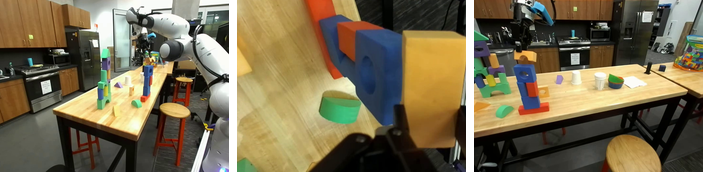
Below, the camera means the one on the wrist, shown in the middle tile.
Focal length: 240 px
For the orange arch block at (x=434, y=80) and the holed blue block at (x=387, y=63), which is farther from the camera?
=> The holed blue block.
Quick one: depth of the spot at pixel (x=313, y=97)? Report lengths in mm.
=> 489mm.
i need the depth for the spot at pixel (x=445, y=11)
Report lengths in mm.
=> 1645mm.
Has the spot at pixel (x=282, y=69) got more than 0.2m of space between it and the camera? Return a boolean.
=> True
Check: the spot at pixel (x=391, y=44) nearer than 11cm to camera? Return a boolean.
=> False
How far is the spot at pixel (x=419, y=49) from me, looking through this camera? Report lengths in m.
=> 0.147m.
